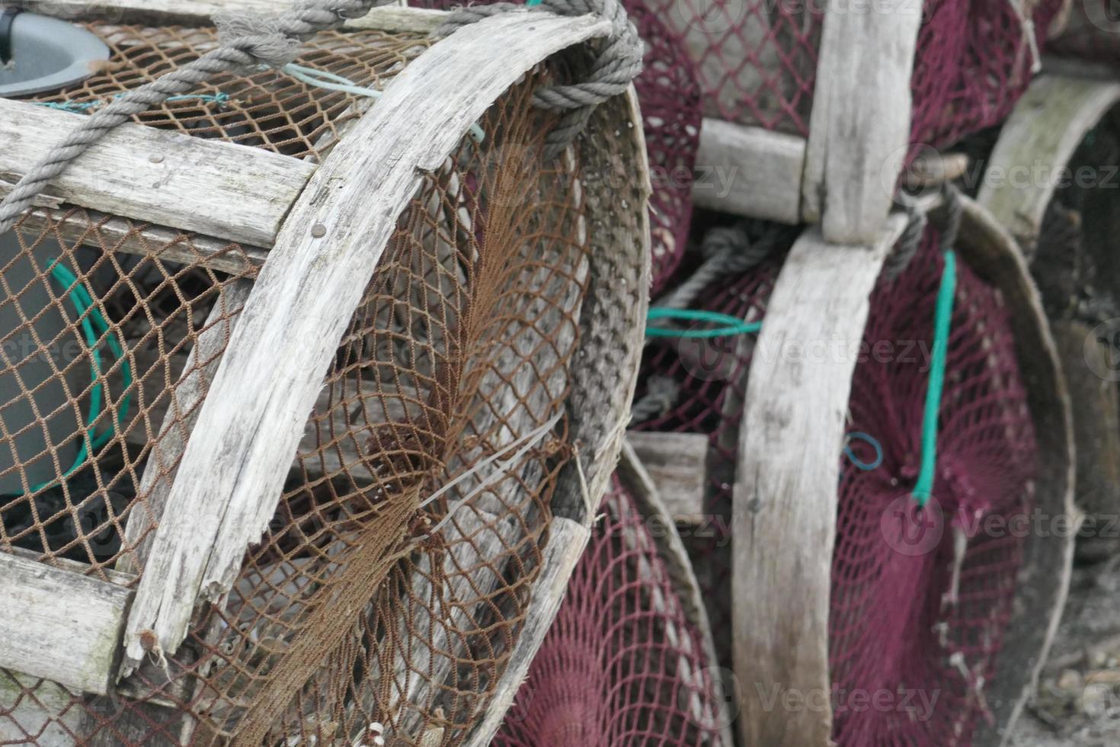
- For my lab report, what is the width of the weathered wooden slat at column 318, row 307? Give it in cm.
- Somewhere near 4.5 centimetres.
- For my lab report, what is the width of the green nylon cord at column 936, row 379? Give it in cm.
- Somewhere near 1.0 centimetres.
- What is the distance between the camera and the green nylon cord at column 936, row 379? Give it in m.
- The green nylon cord at column 936, row 379 sits about 1.306 metres away.
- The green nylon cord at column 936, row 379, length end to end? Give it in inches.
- That's around 7.5 inches.
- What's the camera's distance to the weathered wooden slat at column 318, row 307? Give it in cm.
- The camera is 83.2 centimetres from the weathered wooden slat at column 318, row 307.
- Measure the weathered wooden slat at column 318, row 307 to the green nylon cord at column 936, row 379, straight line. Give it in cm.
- About 61.7 centimetres apart.
